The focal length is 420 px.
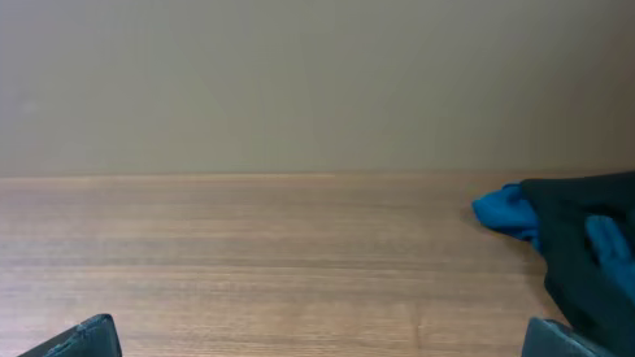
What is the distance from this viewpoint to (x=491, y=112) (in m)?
0.576

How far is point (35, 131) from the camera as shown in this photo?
0.626 metres

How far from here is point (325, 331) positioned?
1.145 ft

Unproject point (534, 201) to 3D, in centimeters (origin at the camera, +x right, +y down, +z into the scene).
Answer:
(24.0, 2.6, 45.6)

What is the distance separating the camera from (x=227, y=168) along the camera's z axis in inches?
25.08

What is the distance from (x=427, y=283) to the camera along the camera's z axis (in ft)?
1.310

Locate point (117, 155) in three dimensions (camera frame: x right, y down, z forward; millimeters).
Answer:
(-298, -35, 636)

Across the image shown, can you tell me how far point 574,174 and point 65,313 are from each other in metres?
0.652

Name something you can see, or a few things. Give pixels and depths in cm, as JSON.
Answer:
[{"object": "plain beige wall", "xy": [335, 55], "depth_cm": 55.1}]

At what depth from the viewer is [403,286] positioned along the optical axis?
0.397 m

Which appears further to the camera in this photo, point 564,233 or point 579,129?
point 579,129

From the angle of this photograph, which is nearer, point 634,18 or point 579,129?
point 634,18

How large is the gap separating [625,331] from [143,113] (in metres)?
0.598

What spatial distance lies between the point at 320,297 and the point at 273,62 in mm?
321

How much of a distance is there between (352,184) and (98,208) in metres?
0.341

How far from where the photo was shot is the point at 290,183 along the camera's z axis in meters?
0.608

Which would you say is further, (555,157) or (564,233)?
(555,157)

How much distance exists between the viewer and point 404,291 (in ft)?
1.276
